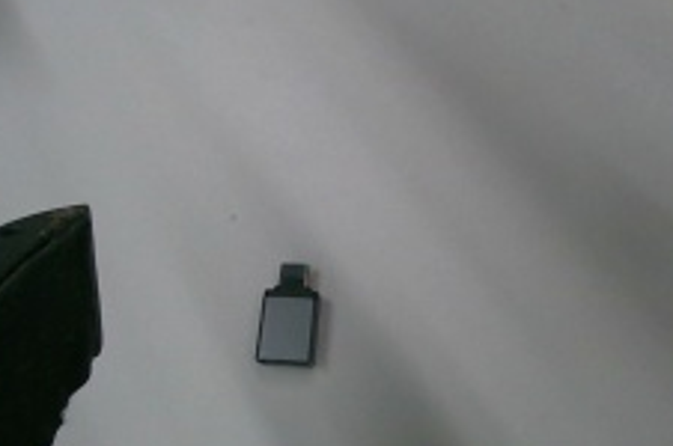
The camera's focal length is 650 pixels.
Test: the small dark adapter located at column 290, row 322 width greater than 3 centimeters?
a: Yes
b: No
b
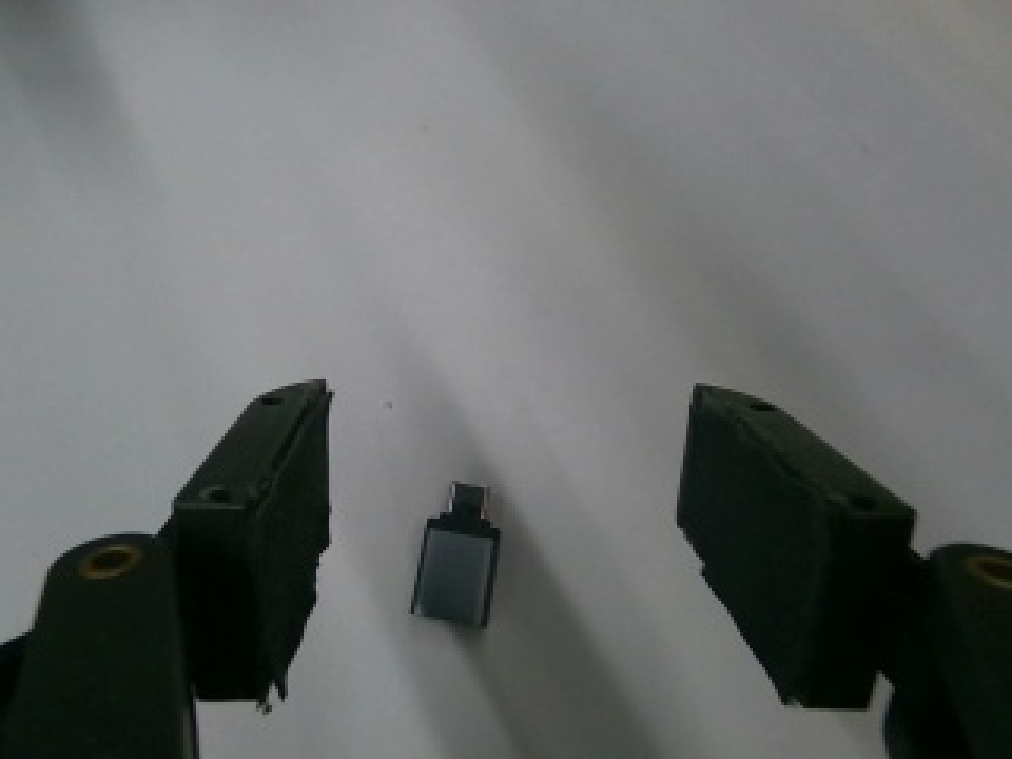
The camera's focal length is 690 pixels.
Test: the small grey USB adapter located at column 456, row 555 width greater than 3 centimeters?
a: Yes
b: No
b
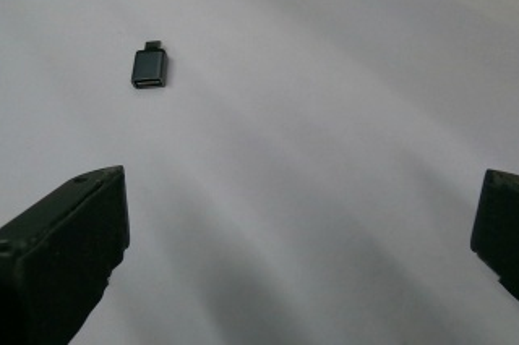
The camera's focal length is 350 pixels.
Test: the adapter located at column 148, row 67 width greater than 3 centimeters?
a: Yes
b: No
b
